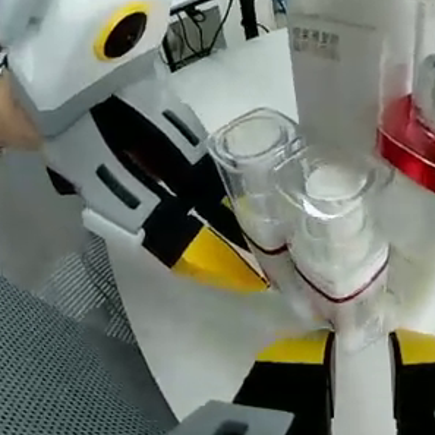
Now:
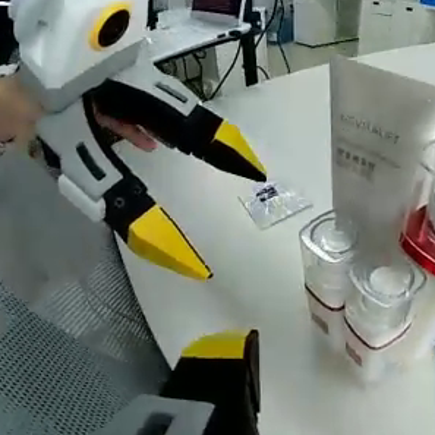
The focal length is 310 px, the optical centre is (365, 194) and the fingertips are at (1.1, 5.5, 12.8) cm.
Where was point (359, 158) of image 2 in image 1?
[320, 34]
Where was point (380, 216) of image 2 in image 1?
[349, 106]
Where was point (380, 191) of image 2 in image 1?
[347, 70]
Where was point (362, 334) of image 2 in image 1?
[319, 282]
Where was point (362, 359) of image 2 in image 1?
[334, 323]
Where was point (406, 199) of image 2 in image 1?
[381, 73]
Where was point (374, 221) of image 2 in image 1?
[343, 117]
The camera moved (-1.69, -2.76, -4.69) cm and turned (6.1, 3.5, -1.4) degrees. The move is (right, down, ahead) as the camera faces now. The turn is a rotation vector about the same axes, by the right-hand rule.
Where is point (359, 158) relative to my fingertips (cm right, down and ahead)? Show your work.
In image 1: (320, 34)
Lens distortion: too large to triangulate
Depth by eye ≈ 14.4 cm
Right of the camera = (x − centre x) × depth ÷ focal length = (359 − 365) × 14.4 ÷ 310 = -0.3 cm
Down from the camera = (y − centre y) × depth ÷ focal length = (158 − 194) × 14.4 ÷ 310 = -1.7 cm
From the fingertips = (right, down, depth) − fingertips = (-0.3, -1.7, 14.4) − (1.1, 5.5, 12.8) = (-1.4, -7.2, 1.6) cm
Between the fingers? no
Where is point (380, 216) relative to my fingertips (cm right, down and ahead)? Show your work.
In image 1: (349, 106)
Lens distortion: small
Without the rotation = (349, 106) rotated by (-6.1, -3.5, 1.4) degrees = (332, 140)
Shift in y = 140 − 216 = -76 px
Pixels from centre = 140 − 194 = -54 px
Depth = (focal length × move down − pixels from centre × move ahead) ÷ shift = (310 × (-2.76) − (-54) × (-4.69)) ÷ (-76) = (-855.6 − 253.26) ÷ (-76) = -1108.86 ÷ (-76) = 14.6 cm
Right of the camera = (x − centre x) × depth ÷ focal length = (380 − 365) × 14.6 ÷ 310 = 0.7 cm
Down from the camera = (y − centre y) × depth ÷ focal length = (216 − 194) × 14.6 ÷ 310 = 1.0 cm
From the fingertips = (right, down, depth) − fingertips = (0.7, 1.0, 14.6) − (1.1, 5.5, 12.8) = (-0.4, -4.5, 1.8) cm
Between the fingers? no
